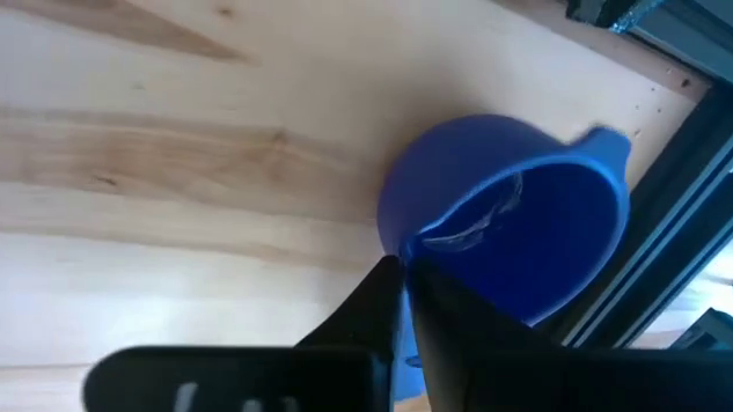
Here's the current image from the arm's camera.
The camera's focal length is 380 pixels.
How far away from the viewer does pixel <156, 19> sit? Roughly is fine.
9 cm
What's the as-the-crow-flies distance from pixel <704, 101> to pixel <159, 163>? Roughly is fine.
22 cm
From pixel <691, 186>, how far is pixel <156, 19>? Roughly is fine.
22 cm
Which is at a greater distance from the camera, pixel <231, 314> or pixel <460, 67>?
pixel <231, 314>
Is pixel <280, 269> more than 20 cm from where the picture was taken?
no
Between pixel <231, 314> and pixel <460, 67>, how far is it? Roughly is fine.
13 cm
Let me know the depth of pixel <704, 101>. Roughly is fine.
17 cm
